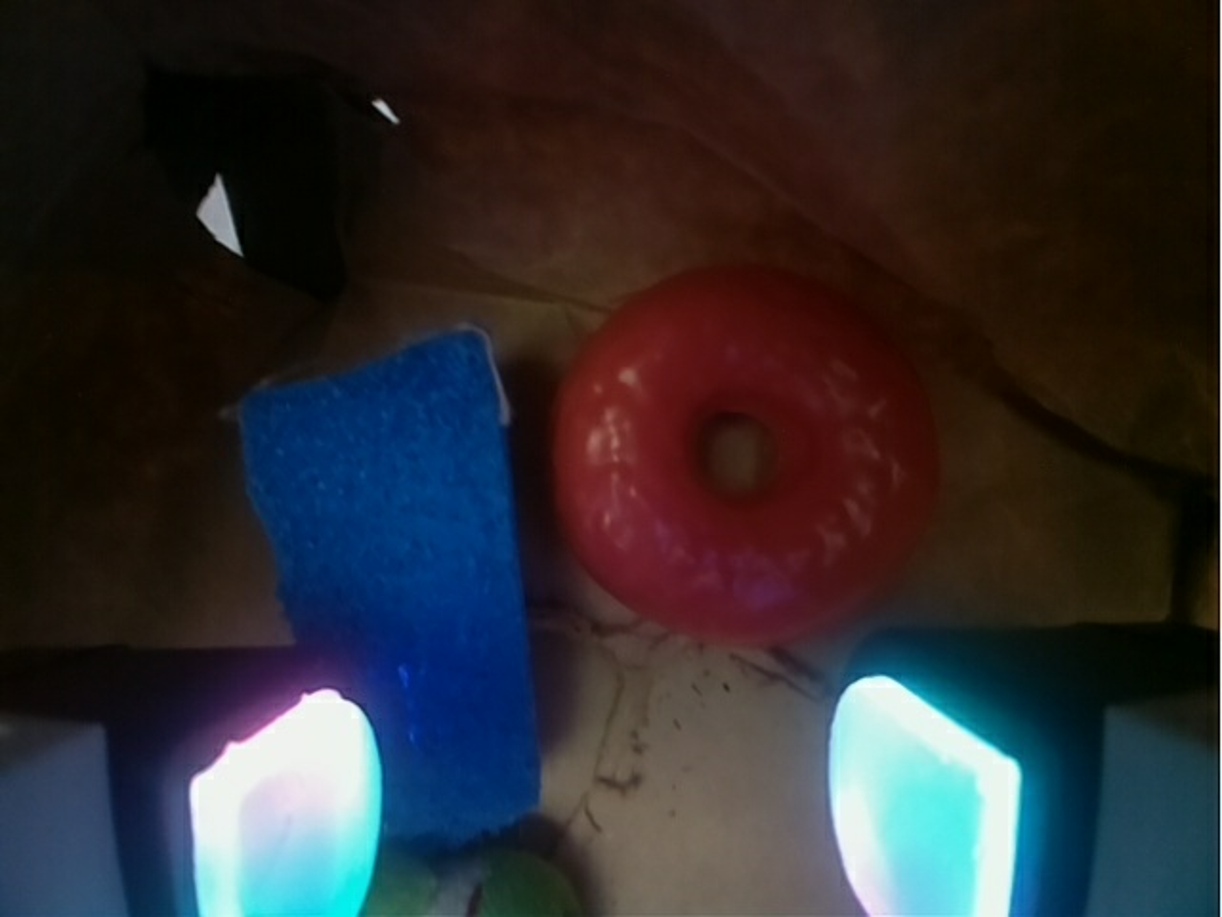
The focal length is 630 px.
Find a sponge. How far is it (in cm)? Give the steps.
Position in the image: (379, 488)
Opposite edges: (297, 634), (518, 571)
Size in pixels = sqrt((518 - 297)**2 + (634 - 571)**2) = 230 px
Physical size ~ 3.2 cm
Distance = focal length * physical size / size in pixels = 630 * 3.2 / 230 = 8.8 cm
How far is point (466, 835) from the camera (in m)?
0.092
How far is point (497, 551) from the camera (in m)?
0.081
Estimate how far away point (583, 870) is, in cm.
10.6
